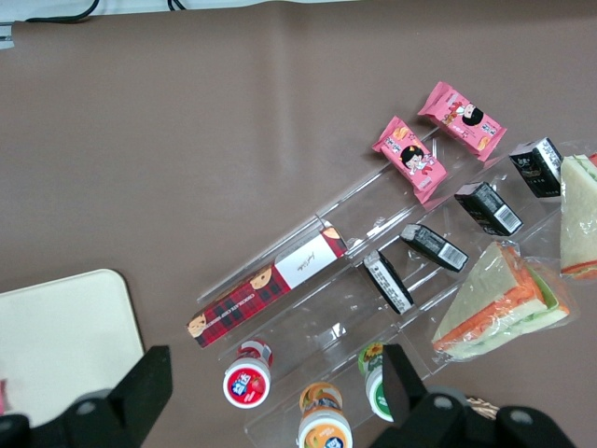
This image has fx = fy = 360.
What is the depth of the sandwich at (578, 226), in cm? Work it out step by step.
Physical size ≈ 14.4 cm
Edges: (578, 156), (578, 278)
Apparent size = 278 - 156 = 122 px
Depth = focal length · physical size / apparent size = 360 · 14.4 / 122 = 42.5 cm
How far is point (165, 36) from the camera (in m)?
0.572
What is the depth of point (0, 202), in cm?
57.7
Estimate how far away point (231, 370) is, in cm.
41.6
